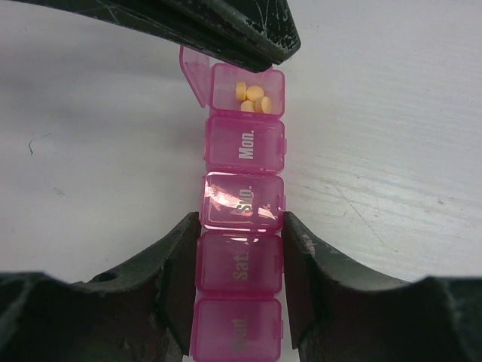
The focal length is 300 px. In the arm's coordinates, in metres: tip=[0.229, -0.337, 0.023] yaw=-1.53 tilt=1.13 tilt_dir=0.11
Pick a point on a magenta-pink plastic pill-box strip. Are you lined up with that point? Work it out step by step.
Magenta-pink plastic pill-box strip: at (238, 323)
Where the gripper would land if it went straight down: (240, 218)
Error right in the picture ≈ 0.000 m
Error up in the picture ≈ -0.047 m
Picture right, in the arm's axes = (cos(yaw), sin(yaw)) = (cos(-1.53), sin(-1.53)) = (0.041, -0.999)
Picture up, in the arm's axes = (-sin(yaw), cos(yaw)) = (0.999, 0.041)
Move = error right × picture right + error up × picture up = 0.000 × (0.041, -0.999) + (-0.047) × (0.999, 0.041) = (-0.047, -0.002) m
Target = tip + move = (0.229, -0.337) + (-0.047, -0.002) = (0.182, -0.339) m
Length of the move = √((-0.047)² + (-0.002)²) = 0.047 m
Lined up (within 0.02 m)? 0.047 ≥ 0.02, so no
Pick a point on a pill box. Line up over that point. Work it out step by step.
Pill box: at (239, 203)
Where the gripper would land if it went straight down: (240, 218)
Error right in the picture ≈ 0.002 m
Error up in the picture ≈ 0.005 m
Picture right, in the arm's axes = (cos(yaw), sin(yaw)) = (cos(-1.53), sin(-1.53)) = (0.041, -0.999)
Picture up, in the arm's axes = (-sin(yaw), cos(yaw)) = (0.999, 0.041)
Move = error right × picture right + error up × picture up = 0.002 × (0.041, -0.999) + 0.005 × (0.999, 0.041) = (0.005, -0.002) m
Target = tip + move = (0.229, -0.337) + (0.005, -0.002) = (0.234, -0.339) m
Length of the move = √(0.005² + (-0.002)²) = 0.005 m
Lined up before moving (within 0.02 m)? 0.005 < 0.02, so yes
